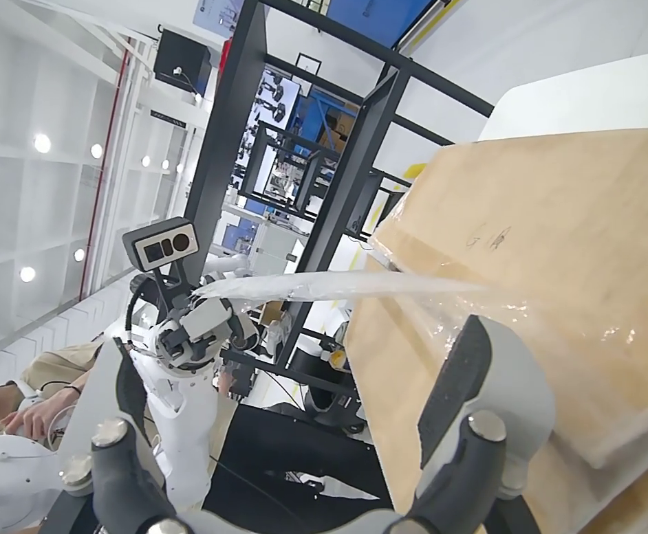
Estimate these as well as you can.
In three-dimensional space, how far apart are point (x=618, y=374) and point (x=481, y=203)?
Approximately 0.149 m
Which is the far one, point (x=382, y=325) or point (x=481, y=203)?
Point (x=382, y=325)
How far is point (x=646, y=187) from me, looking through this camera?
Approximately 0.135 m
What distance is point (x=527, y=454) from the camera at?
Approximately 0.076 m
Between point (x=618, y=374) and point (x=600, y=262), what's closest to the camera?
Point (x=618, y=374)
